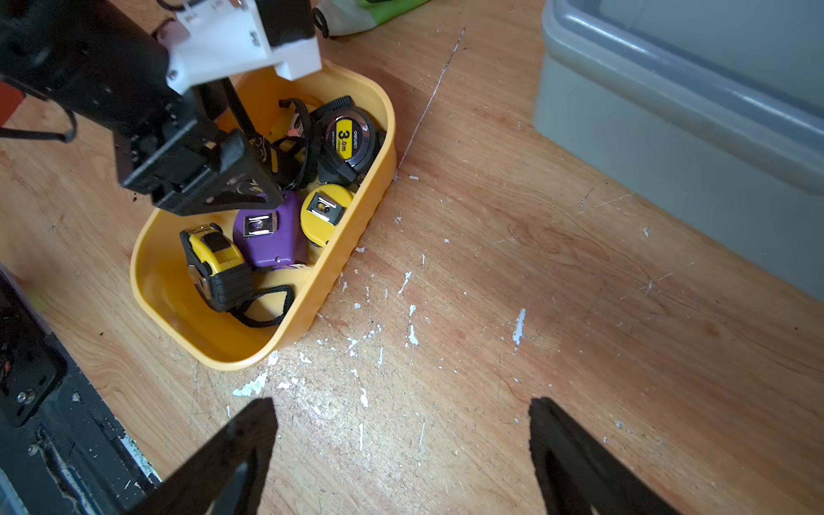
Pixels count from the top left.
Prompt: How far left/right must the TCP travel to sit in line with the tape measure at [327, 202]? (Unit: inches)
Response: 2.8 inches left

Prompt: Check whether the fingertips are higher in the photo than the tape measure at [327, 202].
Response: no

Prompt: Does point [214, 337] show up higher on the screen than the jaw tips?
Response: yes

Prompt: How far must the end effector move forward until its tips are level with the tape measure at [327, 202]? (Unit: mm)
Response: 191 millimetres

